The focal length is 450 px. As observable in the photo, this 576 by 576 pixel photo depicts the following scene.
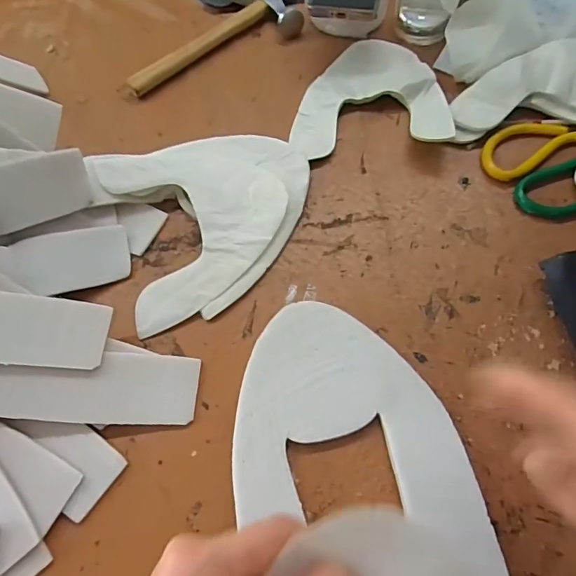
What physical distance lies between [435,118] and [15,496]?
1.636 ft

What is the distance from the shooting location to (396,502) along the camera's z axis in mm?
333

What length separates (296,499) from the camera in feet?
1.086

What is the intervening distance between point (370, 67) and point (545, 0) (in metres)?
0.206

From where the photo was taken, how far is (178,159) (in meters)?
0.461

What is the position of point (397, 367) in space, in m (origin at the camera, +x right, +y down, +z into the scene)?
(0.089, 0.065, 0.366)

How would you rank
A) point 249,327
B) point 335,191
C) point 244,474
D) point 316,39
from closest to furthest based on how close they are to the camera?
point 244,474
point 249,327
point 335,191
point 316,39

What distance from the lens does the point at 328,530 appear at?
0.192 m

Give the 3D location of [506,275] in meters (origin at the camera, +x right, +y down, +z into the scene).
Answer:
(0.196, -0.011, 0.404)

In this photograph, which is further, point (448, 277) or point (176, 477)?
point (448, 277)

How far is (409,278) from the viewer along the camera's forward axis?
41.1cm

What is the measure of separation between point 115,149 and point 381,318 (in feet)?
1.112

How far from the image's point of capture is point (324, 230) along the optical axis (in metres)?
0.437

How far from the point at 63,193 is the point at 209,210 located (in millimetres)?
135

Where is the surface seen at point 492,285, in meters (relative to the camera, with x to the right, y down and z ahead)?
(0.183, -0.002, 0.402)

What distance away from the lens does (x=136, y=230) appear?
0.443 metres

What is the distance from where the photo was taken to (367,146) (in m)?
0.477

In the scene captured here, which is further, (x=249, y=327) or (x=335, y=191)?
(x=335, y=191)

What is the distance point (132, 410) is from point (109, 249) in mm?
157

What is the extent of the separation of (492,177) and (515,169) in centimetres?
2.3

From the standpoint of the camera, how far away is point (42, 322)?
14.33 inches

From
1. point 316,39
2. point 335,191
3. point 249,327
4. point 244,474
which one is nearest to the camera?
point 244,474

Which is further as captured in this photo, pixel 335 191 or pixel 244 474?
pixel 335 191
